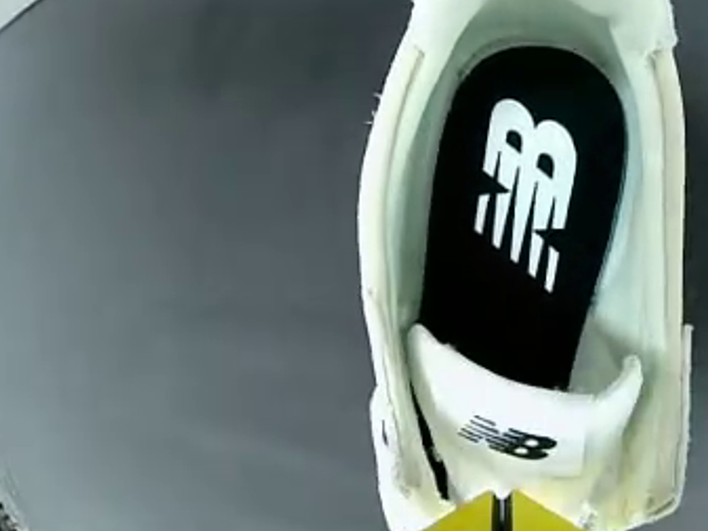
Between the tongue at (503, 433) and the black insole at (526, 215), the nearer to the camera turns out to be the tongue.
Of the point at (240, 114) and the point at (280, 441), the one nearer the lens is the point at (240, 114).
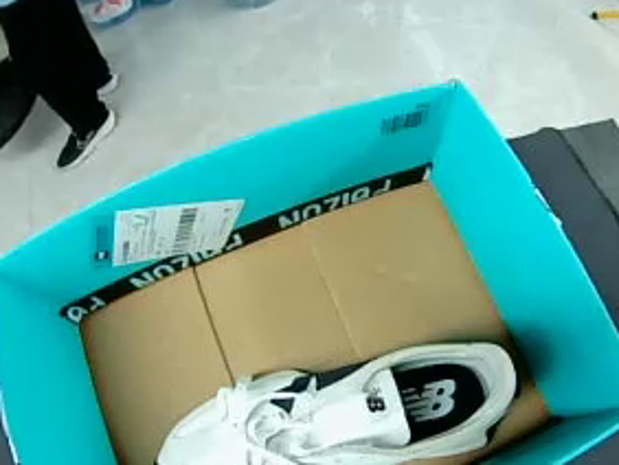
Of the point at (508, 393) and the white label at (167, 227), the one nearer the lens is the point at (508, 393).
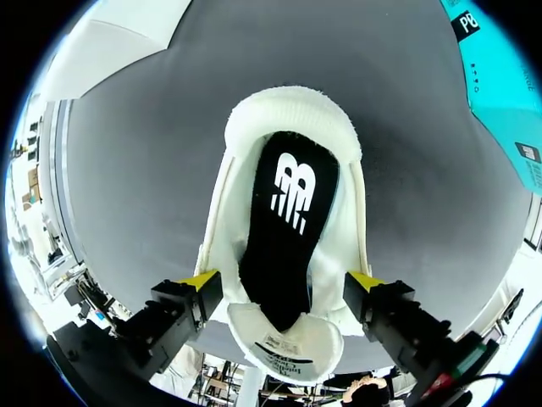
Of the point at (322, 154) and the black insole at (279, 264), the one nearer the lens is the point at (322, 154).
